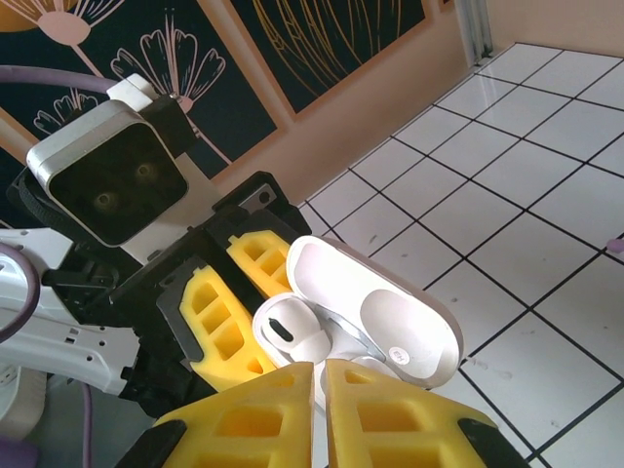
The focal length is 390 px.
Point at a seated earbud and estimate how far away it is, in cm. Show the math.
Position in the image: (291, 327)
Endpoints: (281, 350), (315, 316)
Apparent size = sqrt((315 - 281)**2 + (350 - 316)**2) = 48 px
Physical size ~ 1.4 cm
Depth = focal length * physical size / apparent size = 390 * 1.4 / 48 = 11.4 cm
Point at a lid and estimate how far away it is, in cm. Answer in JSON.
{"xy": [414, 331], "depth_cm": 9.8}
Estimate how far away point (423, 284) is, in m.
0.49
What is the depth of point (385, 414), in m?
0.07
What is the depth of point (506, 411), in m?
0.36
